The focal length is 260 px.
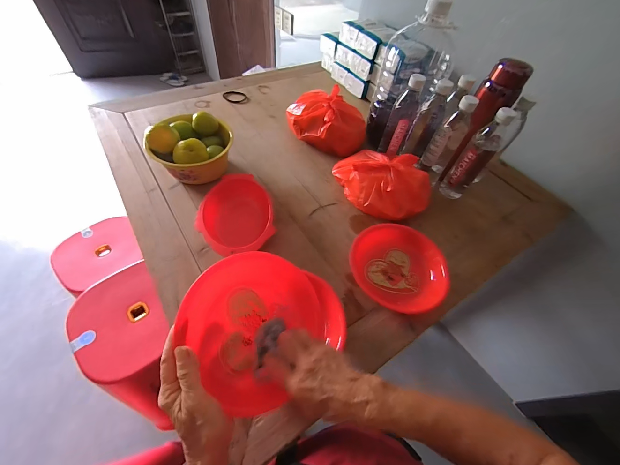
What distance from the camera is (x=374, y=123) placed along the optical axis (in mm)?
725

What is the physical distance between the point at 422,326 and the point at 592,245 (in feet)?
1.925

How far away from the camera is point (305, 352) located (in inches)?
12.49

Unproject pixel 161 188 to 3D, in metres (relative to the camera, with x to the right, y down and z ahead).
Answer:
(-0.345, -0.102, 0.615)

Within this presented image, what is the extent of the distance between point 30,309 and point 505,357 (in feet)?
6.946

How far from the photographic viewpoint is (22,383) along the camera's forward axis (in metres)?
1.013

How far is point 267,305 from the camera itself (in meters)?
0.393

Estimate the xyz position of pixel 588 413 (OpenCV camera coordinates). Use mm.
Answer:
(992, 642, 941)

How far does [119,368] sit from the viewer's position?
592 millimetres

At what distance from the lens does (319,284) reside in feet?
1.550

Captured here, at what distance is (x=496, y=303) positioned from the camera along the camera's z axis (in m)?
1.090

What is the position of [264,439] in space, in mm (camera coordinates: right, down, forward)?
(-63, 289, 369)

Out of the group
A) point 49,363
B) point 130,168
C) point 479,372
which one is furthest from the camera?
point 479,372

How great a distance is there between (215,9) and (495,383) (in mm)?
2850

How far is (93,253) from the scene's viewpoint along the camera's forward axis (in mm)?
918

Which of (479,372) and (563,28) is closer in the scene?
(563,28)

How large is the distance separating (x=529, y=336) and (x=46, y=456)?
1.787m

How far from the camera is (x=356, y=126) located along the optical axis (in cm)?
67.9

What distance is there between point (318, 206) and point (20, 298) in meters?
1.562

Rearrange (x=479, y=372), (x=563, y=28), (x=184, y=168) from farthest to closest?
(x=479, y=372) → (x=563, y=28) → (x=184, y=168)

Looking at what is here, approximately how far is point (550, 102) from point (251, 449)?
3.860ft

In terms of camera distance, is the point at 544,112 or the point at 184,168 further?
the point at 544,112
